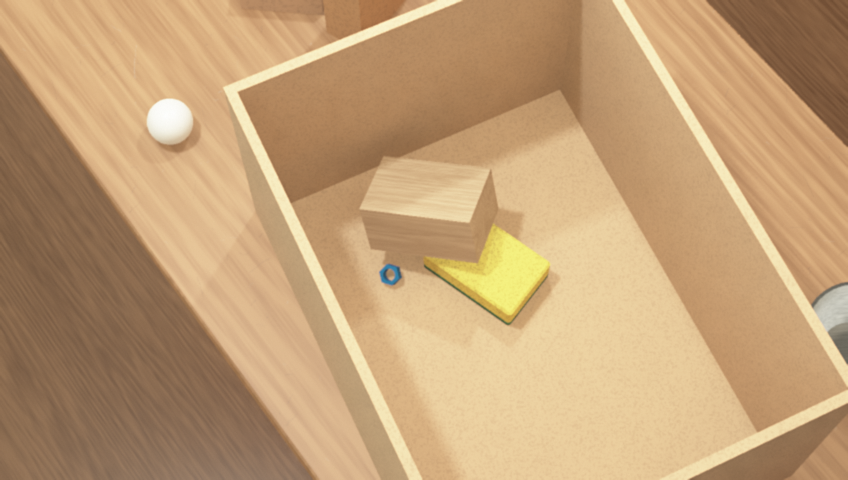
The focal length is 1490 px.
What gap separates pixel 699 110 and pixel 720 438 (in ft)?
0.991

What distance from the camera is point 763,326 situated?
3.605ft

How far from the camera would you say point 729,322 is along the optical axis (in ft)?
3.820

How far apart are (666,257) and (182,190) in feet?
1.381

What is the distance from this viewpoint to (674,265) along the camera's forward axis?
123.4 cm

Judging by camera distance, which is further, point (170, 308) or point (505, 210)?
point (170, 308)

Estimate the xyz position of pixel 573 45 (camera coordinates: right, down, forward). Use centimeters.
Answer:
(12.5, -16.3, 124.7)

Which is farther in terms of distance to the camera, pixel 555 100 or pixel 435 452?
pixel 555 100

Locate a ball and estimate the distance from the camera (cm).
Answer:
(170, 121), 128.4 cm

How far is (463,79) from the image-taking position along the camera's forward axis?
4.043 feet

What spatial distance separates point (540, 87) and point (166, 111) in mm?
327

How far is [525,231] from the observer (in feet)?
4.199

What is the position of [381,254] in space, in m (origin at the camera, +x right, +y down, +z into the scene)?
(-0.036, 0.012, 1.272)

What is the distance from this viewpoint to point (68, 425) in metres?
2.076

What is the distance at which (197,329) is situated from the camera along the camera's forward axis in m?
2.131

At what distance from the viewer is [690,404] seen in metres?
1.219

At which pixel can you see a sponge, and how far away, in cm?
(496, 275), 123.4 cm

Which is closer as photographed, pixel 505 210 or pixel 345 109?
pixel 345 109

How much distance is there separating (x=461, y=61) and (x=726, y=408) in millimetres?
356
